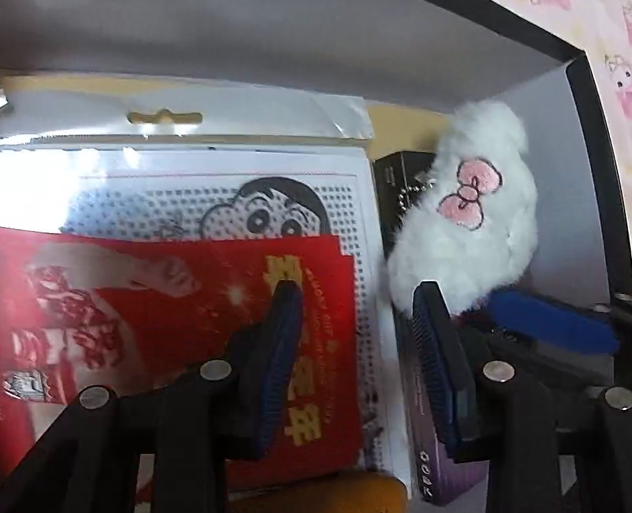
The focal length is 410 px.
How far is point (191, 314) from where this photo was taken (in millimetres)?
129

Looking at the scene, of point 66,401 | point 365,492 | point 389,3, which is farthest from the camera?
point 365,492

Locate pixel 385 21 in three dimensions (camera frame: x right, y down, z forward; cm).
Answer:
(2.6, -9.3, 14.2)

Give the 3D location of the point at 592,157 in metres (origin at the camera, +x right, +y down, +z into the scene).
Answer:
(0.153, -0.050, 0.187)

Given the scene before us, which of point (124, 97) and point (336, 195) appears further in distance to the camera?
point (336, 195)

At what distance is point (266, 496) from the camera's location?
5.27 inches

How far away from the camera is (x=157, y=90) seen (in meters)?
0.139

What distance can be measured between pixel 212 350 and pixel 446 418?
80mm

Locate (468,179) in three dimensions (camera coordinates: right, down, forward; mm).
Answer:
(60, -29, 153)

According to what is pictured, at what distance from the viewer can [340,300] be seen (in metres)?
0.156

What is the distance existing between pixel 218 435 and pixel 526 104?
0.800 feet

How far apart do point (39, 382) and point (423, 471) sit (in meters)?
0.169

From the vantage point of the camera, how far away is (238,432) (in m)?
0.073

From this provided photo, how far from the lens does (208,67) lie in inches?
6.10

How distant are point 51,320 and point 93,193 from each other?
0.140 ft

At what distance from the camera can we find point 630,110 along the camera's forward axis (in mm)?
333

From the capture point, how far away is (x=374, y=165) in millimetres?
185

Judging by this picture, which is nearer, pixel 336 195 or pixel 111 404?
pixel 111 404

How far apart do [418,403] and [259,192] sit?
4.61 inches

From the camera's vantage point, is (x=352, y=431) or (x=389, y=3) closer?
(x=389, y=3)

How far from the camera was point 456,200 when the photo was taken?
152 mm

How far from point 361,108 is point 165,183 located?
0.102 meters

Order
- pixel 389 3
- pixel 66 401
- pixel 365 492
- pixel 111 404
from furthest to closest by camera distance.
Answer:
pixel 365 492 > pixel 389 3 > pixel 66 401 > pixel 111 404
